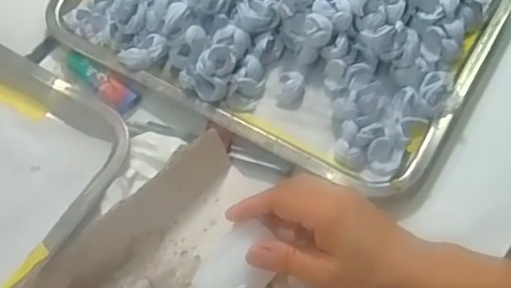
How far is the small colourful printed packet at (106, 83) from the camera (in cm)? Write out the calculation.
Edges: (64, 56), (135, 106)
True span: about 7.3 cm
Apparent span = sqrt((135 - 64)^2 + (106 - 56)^2) = 87 px
Focal length: about 640 px
Depth = focal length * true span / apparent span = 640 * 7.3 / 87 = 53.7 cm
